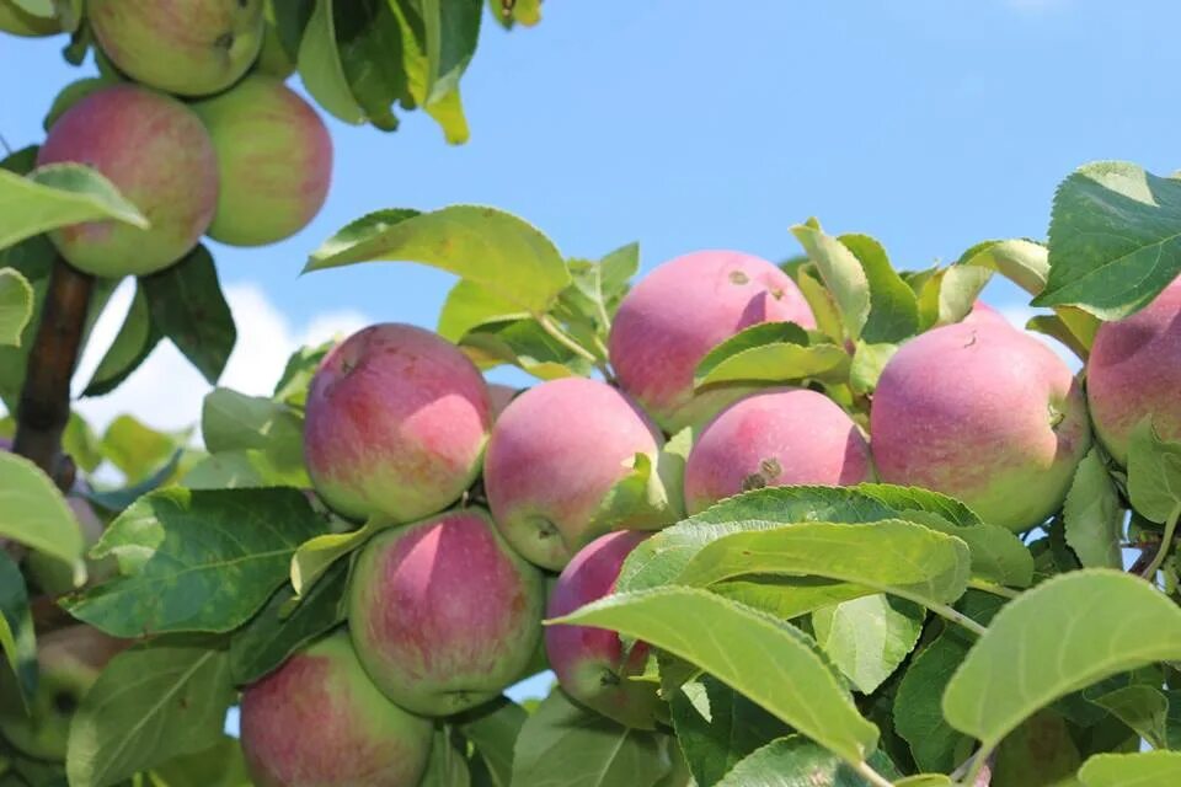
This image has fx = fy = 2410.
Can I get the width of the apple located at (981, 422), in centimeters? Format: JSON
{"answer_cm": 7.5}
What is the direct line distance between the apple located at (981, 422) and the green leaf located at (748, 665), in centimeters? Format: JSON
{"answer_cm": 19.6}
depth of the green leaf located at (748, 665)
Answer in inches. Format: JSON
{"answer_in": 26.6}
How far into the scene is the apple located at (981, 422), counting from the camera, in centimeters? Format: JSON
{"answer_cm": 83.6}
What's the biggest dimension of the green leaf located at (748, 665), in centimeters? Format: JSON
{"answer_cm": 8.3}
